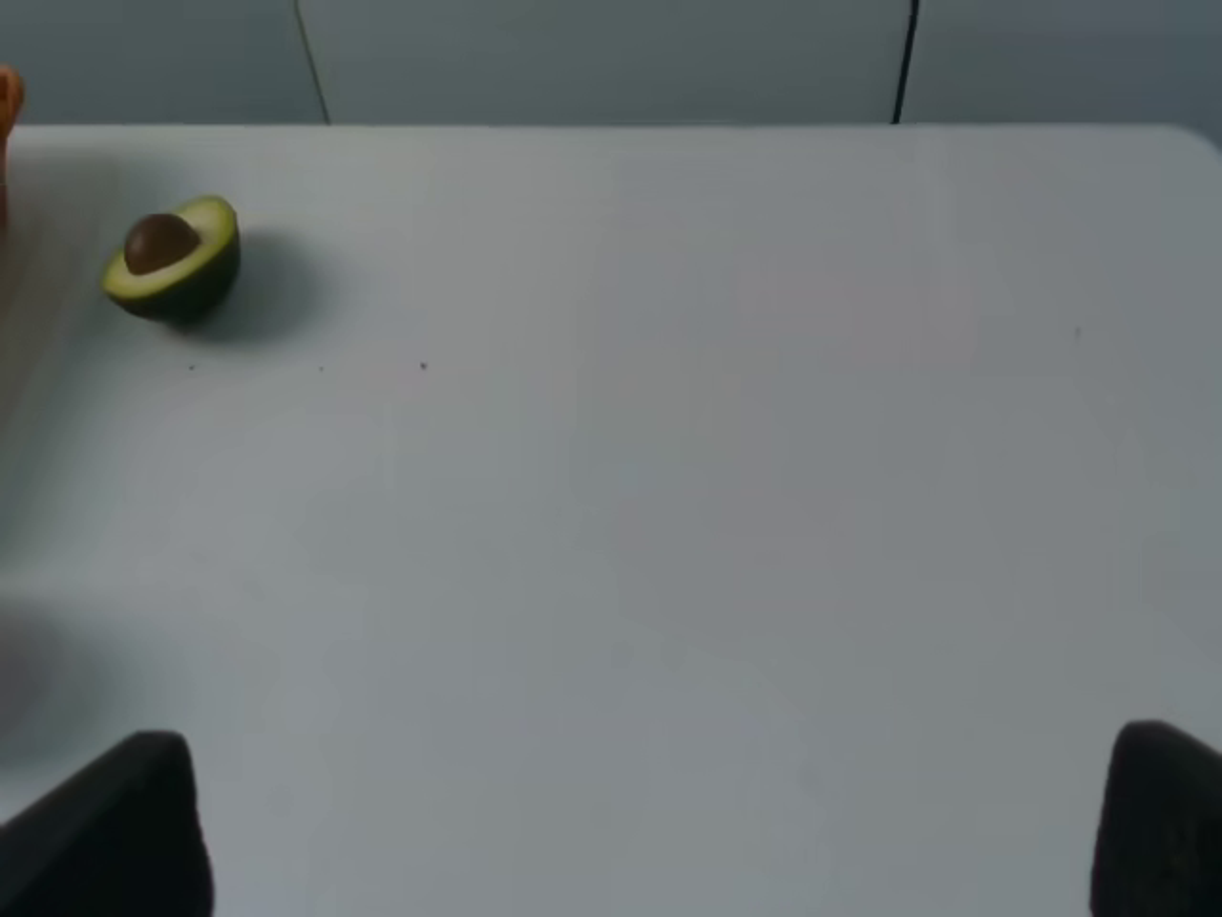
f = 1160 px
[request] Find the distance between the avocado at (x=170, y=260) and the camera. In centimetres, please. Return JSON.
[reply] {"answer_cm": 55}
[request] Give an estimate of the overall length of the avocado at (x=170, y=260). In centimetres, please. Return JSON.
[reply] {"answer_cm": 7}
